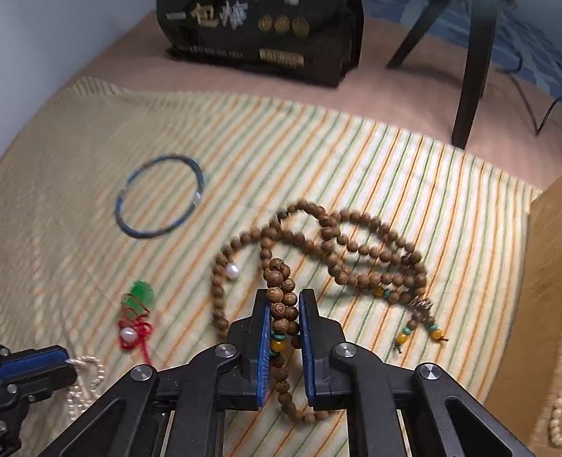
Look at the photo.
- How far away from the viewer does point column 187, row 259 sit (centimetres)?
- Point column 187, row 259 sits about 15.9 cm away.
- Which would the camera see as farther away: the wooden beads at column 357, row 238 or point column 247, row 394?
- It would be the wooden beads at column 357, row 238.
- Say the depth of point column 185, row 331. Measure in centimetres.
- 13.9 cm.
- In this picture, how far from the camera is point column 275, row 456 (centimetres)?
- Estimated at 10.4 cm.
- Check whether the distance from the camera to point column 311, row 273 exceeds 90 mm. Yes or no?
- yes
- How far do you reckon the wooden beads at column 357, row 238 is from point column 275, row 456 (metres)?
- They're about 0.130 m apart.
